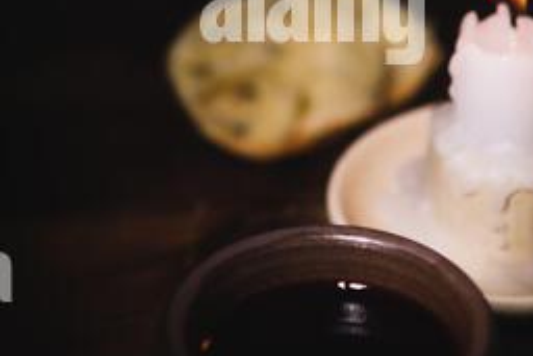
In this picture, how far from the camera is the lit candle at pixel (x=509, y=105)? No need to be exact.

Approx. 18 in.

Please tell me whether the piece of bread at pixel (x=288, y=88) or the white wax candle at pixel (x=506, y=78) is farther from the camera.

The piece of bread.

